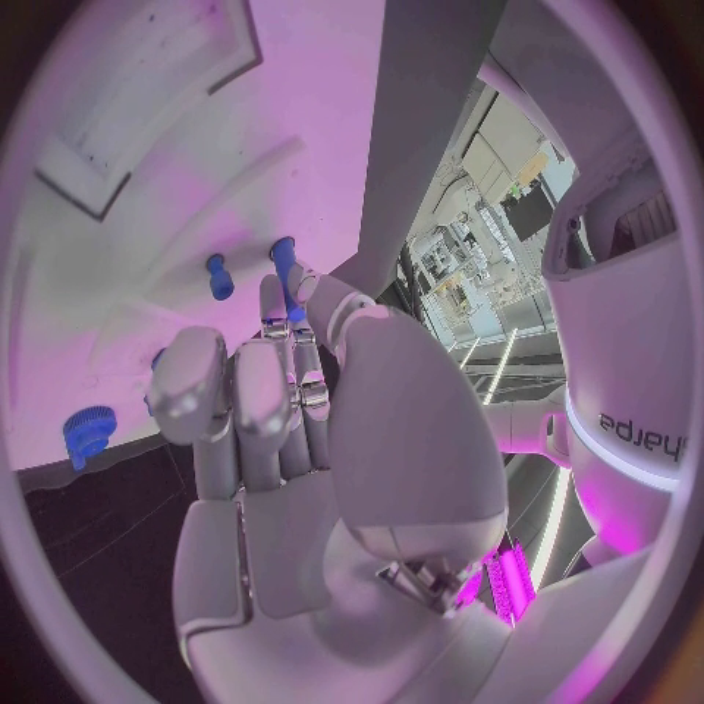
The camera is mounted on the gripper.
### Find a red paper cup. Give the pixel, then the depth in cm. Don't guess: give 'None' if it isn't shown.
None

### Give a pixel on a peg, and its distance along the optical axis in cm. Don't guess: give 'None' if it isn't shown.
[282, 263], 13 centimetres

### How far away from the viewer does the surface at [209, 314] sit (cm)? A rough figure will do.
14

